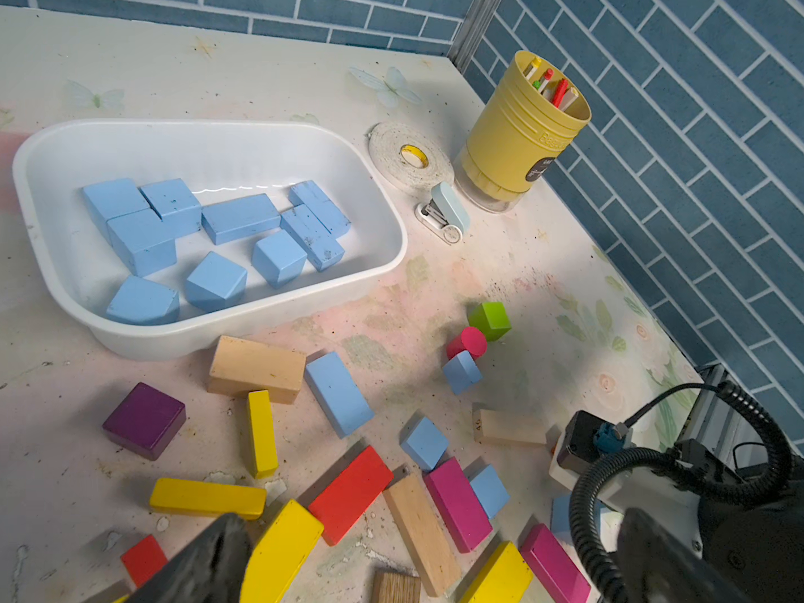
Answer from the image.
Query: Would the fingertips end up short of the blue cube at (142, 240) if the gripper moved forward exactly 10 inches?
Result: no
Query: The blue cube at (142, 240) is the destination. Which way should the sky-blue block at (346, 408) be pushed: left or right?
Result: left
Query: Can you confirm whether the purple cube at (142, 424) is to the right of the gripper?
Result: no
